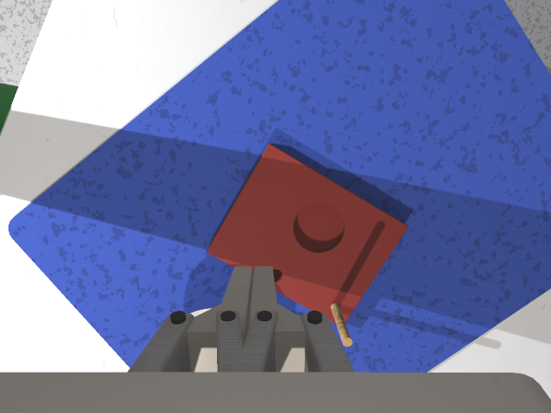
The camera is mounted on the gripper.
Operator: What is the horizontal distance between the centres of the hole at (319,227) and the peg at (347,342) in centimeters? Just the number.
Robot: 6
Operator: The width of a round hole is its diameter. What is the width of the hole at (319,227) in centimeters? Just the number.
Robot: 4
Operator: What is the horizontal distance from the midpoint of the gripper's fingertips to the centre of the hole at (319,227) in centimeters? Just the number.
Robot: 4
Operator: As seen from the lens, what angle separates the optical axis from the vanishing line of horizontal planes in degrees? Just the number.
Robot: 80
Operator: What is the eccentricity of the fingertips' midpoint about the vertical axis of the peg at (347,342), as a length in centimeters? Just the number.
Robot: 8
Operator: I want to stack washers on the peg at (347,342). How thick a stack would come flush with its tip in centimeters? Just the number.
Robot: 5
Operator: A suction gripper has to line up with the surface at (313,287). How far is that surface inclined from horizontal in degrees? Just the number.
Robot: 0
